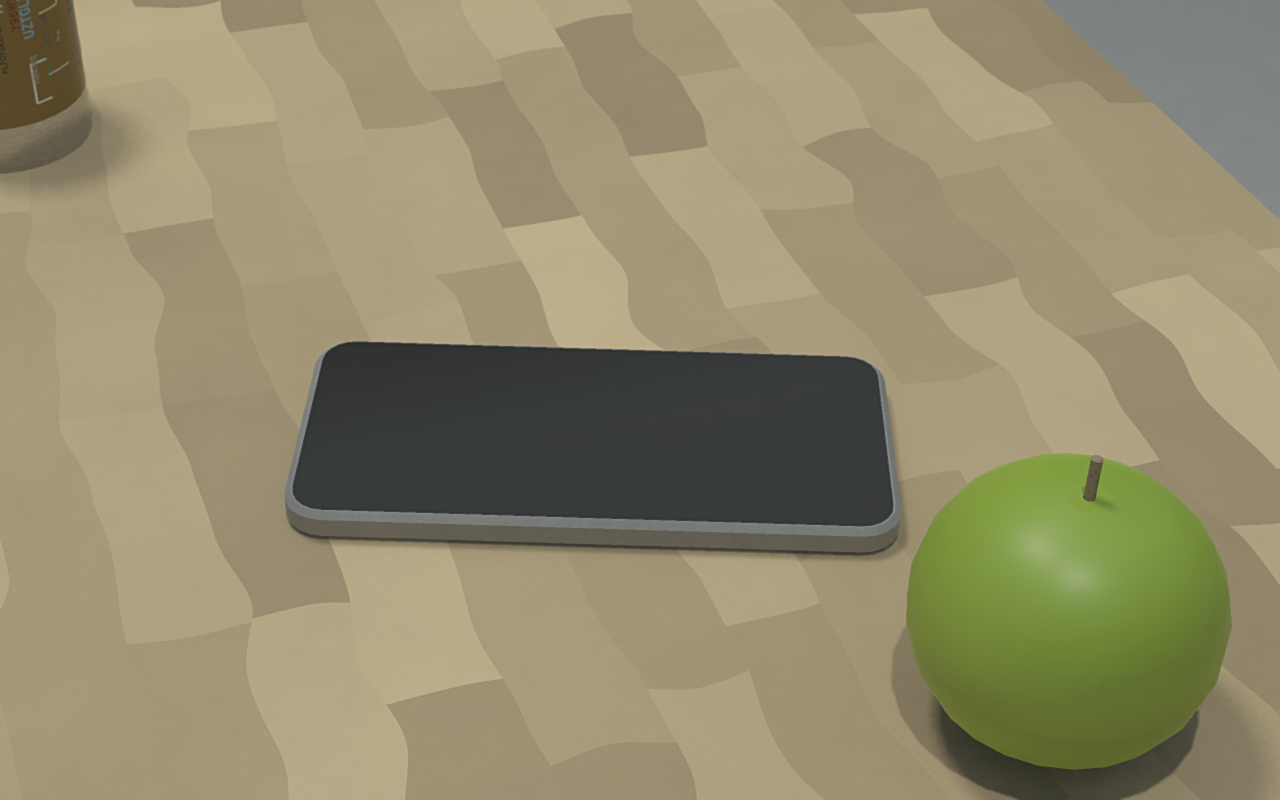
Compute the depth of the phone near <596, 448> in camera coordinates. [cm] Number only.
51.4

Quick sanity check: point <283, 217> more than 30 cm out from the camera? True or false?
true

Has point <1029, 628> got more than 60 cm of space between it and the camera? True or false?
false

If you measured from the camera, how much farther would point <831, 430> be than point <1053, 659>? [cm] Number only.
11.5

Based on this photo, what's the distance between the phone near <596, 448> and point <501, 432>? [cm] Number only.
2.5

